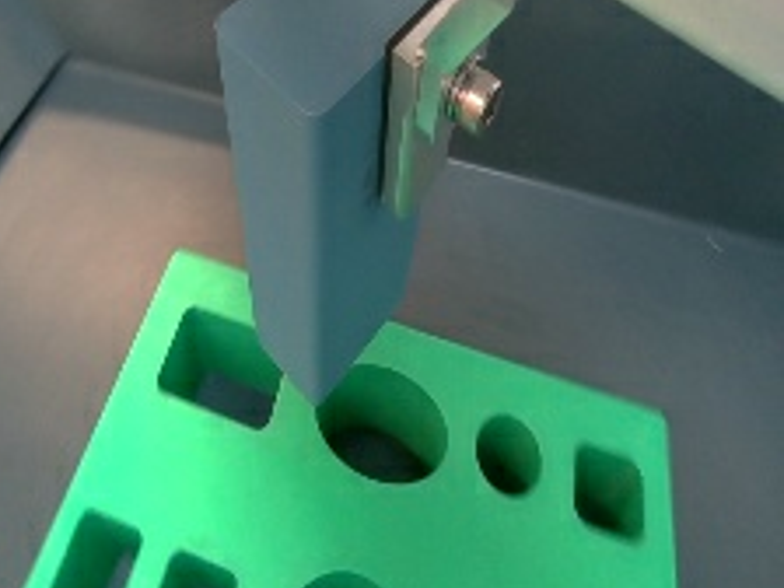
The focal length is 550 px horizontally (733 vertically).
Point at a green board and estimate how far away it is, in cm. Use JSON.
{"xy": [519, 537], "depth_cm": 20.9}
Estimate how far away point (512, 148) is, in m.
0.356
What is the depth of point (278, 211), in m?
0.133
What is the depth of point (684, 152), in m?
0.326
